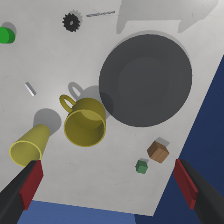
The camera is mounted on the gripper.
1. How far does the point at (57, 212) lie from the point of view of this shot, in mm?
690
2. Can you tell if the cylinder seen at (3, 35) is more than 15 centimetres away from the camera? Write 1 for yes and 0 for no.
1
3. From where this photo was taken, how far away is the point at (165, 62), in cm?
37.8
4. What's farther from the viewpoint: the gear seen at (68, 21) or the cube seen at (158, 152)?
cube
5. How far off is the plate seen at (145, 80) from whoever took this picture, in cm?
39.3
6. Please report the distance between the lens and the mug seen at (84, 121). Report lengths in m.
0.425
